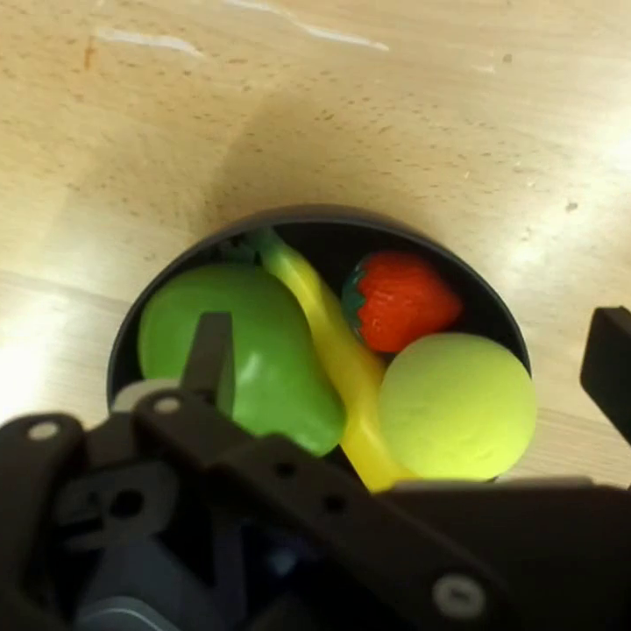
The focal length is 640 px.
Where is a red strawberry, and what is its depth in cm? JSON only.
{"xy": [402, 305], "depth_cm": 28.8}
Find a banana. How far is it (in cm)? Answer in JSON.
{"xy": [351, 365], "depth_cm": 28.8}
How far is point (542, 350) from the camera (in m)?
0.339
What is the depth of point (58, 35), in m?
0.267
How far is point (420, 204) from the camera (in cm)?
30.2
